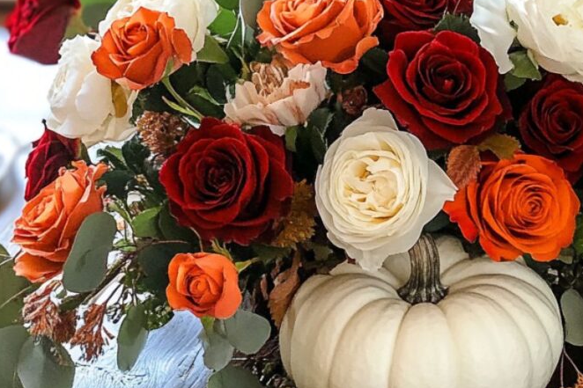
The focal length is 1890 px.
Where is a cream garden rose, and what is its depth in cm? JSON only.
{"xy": [379, 189], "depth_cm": 94.7}
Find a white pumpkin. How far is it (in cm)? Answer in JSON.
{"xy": [424, 344], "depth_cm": 97.5}
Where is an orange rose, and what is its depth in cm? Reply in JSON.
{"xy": [518, 208], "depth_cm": 96.2}
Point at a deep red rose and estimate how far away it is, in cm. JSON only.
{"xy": [228, 181], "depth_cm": 93.4}
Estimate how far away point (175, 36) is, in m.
0.94
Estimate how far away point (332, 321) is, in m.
0.99
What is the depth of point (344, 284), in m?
1.01
